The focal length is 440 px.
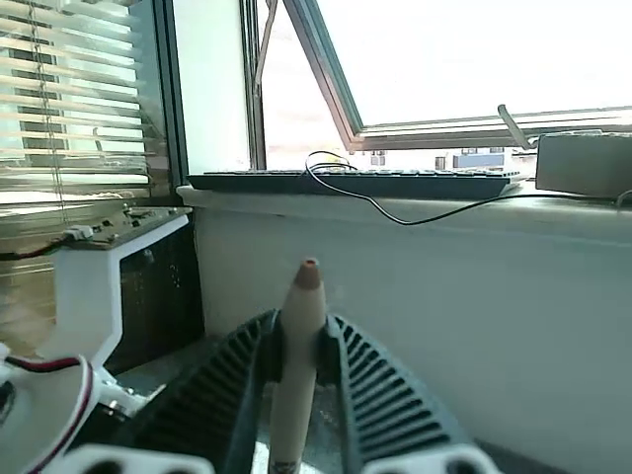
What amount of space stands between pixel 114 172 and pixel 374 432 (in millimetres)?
705

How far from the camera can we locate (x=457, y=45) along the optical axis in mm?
811

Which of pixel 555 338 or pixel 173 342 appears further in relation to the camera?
pixel 173 342

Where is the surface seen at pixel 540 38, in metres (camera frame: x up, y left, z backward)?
(0.327, -0.350, -0.731)

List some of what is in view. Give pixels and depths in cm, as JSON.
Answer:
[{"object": "pen", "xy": [297, 327], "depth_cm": 11.9}]

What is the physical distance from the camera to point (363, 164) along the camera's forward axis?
1054 millimetres

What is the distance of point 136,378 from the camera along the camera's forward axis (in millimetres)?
667

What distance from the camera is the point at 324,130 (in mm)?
979

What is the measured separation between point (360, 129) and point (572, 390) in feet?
2.418

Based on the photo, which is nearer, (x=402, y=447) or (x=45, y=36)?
(x=402, y=447)

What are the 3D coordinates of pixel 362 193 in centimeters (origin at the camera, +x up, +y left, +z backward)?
(5.0, -4.0, -49.6)

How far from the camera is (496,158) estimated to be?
2.825 feet

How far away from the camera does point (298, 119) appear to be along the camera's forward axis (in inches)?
36.06

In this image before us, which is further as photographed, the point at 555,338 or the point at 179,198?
the point at 179,198

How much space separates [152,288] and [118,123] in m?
0.268

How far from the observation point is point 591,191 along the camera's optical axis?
383mm

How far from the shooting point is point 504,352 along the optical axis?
0.464m

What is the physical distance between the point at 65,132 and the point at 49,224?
131 millimetres
